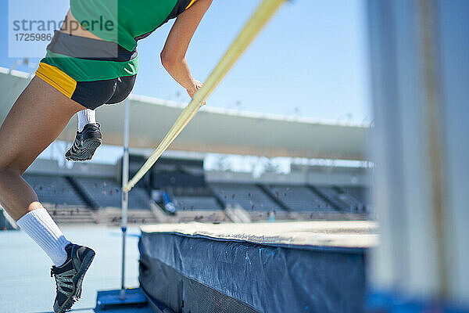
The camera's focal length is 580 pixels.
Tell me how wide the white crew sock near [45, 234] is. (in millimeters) 88
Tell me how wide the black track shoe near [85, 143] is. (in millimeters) 93
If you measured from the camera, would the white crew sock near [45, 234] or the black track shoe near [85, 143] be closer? white crew sock
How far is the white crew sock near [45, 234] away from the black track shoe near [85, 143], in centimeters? 43.5
